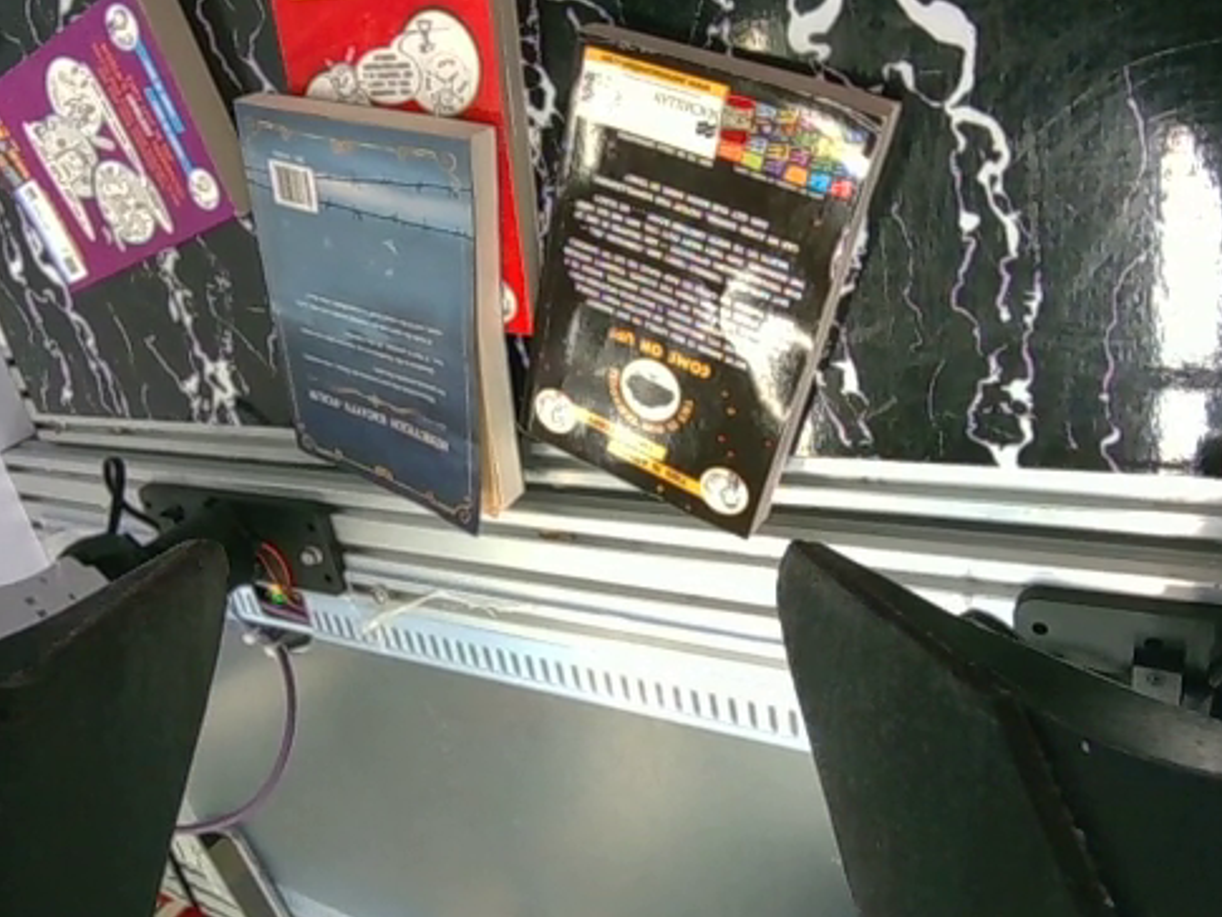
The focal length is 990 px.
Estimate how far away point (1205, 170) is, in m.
0.317
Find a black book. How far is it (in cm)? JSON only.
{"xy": [719, 177], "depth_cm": 38.6}
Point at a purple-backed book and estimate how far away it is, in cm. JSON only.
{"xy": [109, 139], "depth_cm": 56.7}
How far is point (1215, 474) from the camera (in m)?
0.354
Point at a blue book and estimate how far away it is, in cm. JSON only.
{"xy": [374, 197], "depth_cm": 46.3}
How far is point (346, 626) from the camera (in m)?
0.696
